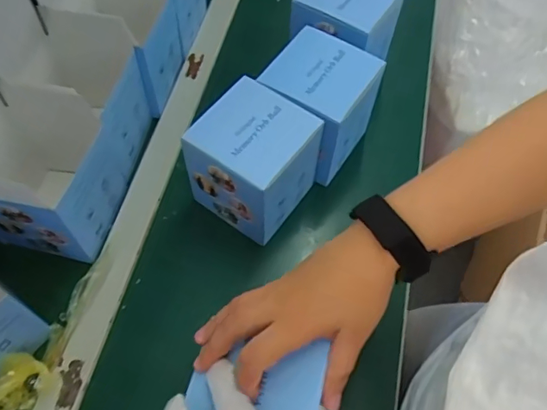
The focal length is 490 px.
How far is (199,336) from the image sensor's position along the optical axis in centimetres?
38.4

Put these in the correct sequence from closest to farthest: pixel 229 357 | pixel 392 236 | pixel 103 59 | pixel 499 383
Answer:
pixel 499 383 < pixel 392 236 < pixel 229 357 < pixel 103 59

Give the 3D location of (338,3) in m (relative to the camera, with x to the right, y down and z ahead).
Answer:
(0.075, -0.234, 0.571)

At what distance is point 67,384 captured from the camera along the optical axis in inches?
19.12

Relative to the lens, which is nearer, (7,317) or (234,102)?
(7,317)

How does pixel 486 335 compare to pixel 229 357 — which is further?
pixel 229 357

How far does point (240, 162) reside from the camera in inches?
18.47

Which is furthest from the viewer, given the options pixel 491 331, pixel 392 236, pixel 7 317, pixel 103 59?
pixel 103 59

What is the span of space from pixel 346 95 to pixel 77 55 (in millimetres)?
313

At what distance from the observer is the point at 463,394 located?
0.29m

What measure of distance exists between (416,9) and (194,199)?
1.564 ft

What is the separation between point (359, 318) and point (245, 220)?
22.2cm

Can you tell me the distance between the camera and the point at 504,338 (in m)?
0.28

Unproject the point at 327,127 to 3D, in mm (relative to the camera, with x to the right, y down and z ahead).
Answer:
(56, -81, 510)

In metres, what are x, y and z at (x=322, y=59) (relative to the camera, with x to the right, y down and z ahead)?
(0.053, -0.159, 0.538)

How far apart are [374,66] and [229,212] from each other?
223 mm

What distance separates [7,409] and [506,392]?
1.419ft

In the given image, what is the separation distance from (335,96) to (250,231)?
0.17m

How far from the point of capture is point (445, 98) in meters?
1.03

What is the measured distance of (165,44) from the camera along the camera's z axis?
61.2 cm

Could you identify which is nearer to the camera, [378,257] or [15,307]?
[378,257]

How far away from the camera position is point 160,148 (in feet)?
2.31

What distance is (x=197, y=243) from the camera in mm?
607
